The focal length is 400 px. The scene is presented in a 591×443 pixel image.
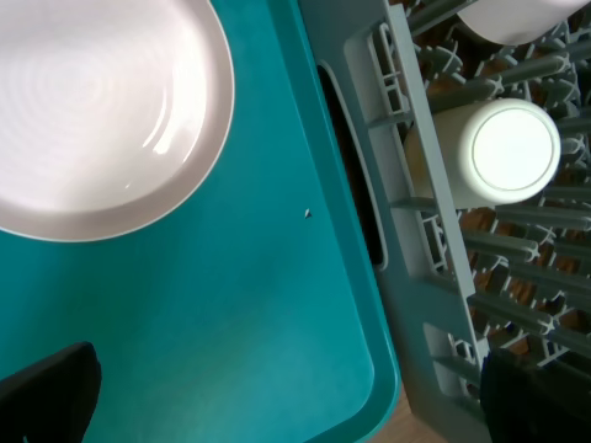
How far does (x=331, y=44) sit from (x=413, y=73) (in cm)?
7.2

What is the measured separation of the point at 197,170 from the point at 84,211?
0.074m

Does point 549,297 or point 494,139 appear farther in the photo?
point 549,297

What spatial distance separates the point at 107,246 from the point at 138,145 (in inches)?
2.69

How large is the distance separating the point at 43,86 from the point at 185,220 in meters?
0.115

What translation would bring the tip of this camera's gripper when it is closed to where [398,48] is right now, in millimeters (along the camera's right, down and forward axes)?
(52, -119, 101)

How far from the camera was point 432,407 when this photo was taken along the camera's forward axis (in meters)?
0.301

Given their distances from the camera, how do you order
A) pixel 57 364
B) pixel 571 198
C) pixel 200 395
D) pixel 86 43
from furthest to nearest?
pixel 571 198
pixel 200 395
pixel 86 43
pixel 57 364

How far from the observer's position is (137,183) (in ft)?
0.834

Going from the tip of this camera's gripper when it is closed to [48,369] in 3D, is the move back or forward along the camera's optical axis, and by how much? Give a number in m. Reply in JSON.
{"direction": "back", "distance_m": 0.019}

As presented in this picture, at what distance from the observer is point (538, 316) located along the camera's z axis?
26.3cm

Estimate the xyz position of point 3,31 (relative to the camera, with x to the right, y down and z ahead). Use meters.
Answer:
(-0.168, -0.109, 0.226)

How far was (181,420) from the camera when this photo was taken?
284 mm

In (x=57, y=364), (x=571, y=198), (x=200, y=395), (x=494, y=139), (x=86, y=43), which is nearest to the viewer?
(x=57, y=364)

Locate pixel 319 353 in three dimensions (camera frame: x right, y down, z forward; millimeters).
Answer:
(19, 103, 312)

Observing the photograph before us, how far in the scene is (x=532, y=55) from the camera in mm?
311

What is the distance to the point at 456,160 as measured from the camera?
217 mm

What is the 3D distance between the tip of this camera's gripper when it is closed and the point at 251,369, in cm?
21.7

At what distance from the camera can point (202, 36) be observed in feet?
0.825

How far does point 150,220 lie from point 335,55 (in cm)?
15.4

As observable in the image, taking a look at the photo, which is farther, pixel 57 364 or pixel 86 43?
pixel 86 43

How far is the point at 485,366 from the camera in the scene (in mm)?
95

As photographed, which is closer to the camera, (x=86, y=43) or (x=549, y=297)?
(x=86, y=43)

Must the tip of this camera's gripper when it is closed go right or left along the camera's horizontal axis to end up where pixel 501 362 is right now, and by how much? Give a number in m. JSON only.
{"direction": "right", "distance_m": 0.047}

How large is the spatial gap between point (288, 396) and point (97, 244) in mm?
179

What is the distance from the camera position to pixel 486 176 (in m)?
0.215

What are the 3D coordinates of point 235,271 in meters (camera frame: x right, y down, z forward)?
(-0.043, 0.035, 0.284)
